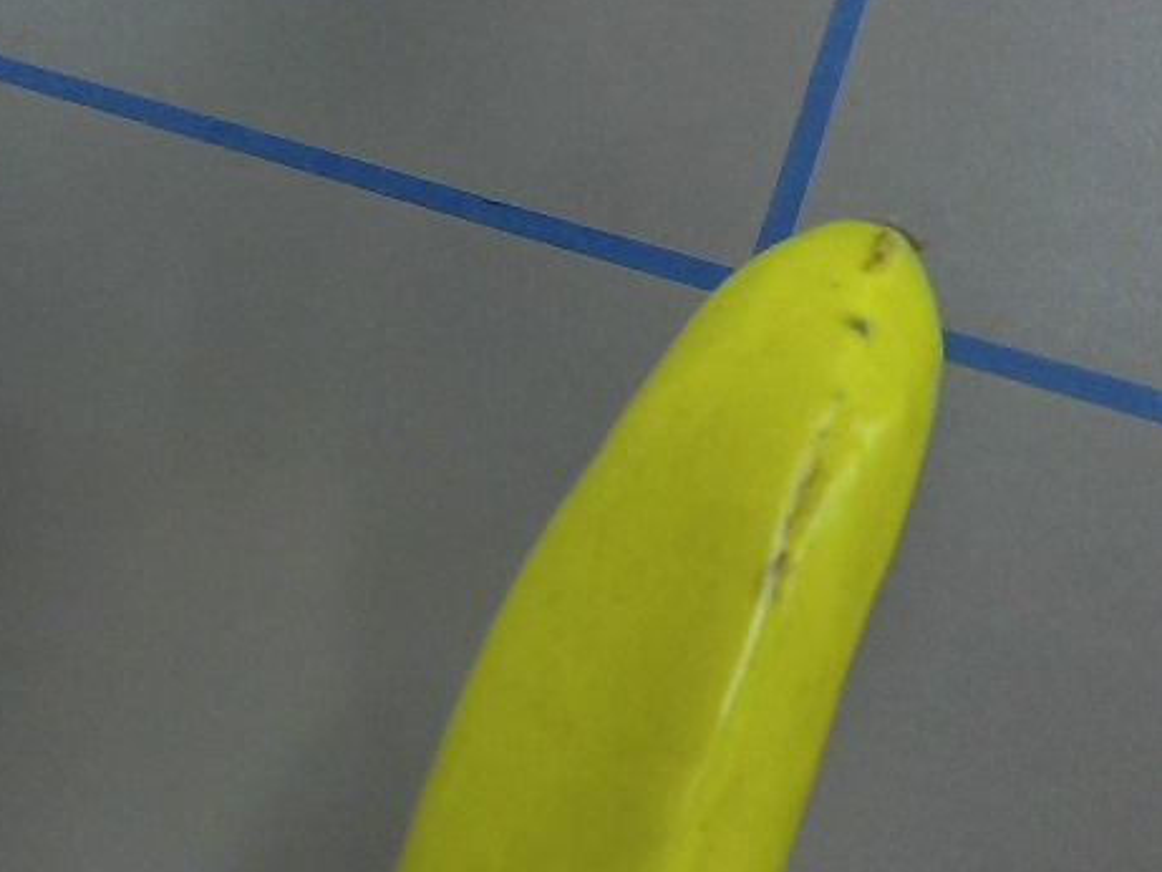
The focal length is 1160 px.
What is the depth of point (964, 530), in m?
0.357
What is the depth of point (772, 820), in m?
0.133
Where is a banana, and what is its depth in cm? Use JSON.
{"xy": [591, 868], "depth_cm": 12.6}
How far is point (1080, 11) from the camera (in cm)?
38.8
